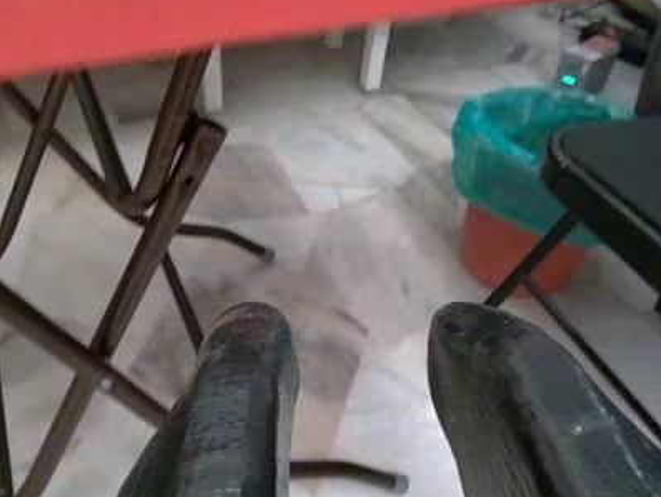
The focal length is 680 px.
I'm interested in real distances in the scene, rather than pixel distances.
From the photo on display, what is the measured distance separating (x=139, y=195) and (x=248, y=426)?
1.656 feet

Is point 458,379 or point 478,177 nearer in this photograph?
point 458,379

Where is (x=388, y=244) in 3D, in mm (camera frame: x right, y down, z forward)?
(100, -5, 1170)

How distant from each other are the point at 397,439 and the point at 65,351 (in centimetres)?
50.6

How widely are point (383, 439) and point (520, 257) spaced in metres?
0.36

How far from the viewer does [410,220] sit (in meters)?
1.22

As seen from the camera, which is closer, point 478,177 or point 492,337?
point 492,337

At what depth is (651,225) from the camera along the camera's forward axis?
63.6cm

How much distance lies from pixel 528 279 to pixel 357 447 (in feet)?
1.09

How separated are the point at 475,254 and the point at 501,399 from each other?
1076mm

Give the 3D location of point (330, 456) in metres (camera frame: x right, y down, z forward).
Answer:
(0.000, 0.268, 0.850)

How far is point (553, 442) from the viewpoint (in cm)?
6.3

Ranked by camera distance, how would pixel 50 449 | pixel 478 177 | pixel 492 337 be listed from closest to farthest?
pixel 492 337
pixel 50 449
pixel 478 177

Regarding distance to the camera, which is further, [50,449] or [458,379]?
[50,449]

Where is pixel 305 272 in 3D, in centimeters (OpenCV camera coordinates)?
(-4.1, 4.1, 109.3)

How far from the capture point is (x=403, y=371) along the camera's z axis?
0.97m

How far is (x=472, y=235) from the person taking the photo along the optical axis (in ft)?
3.66

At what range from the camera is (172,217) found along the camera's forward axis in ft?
1.74

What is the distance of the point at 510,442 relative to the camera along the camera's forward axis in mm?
67

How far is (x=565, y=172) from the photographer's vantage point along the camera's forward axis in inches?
28.83

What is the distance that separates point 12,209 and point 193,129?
419mm

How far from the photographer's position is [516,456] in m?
0.07

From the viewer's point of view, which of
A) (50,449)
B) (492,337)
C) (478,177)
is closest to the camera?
(492,337)
